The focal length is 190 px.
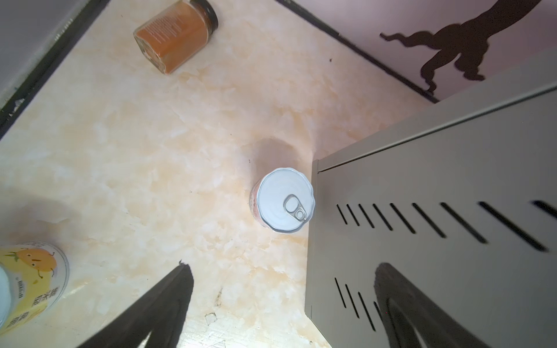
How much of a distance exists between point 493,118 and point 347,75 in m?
0.304

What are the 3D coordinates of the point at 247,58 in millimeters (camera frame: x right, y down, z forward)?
(-56, -164, 319)

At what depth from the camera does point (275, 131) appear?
0.313m

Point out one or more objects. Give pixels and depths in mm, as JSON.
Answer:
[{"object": "pink can", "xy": [284, 200], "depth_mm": 236}, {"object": "amber jar", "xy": [176, 36], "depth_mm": 249}]

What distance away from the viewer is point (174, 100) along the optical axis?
0.900 feet

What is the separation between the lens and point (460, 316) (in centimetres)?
11.0

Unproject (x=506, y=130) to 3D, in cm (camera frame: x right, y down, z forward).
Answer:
(11.7, -1.7, 10.1)

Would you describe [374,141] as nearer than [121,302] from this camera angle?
Yes

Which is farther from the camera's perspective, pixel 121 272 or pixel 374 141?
pixel 121 272

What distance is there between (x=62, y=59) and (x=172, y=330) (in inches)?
13.33

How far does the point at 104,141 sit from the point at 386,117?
0.459m

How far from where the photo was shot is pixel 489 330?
0.098 metres

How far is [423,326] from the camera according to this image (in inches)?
2.54

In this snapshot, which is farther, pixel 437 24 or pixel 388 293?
pixel 437 24

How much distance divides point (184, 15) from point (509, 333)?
38.6 centimetres

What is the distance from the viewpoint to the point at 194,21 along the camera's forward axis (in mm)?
261

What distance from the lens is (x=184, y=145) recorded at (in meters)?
0.269

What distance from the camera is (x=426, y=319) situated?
0.207 ft
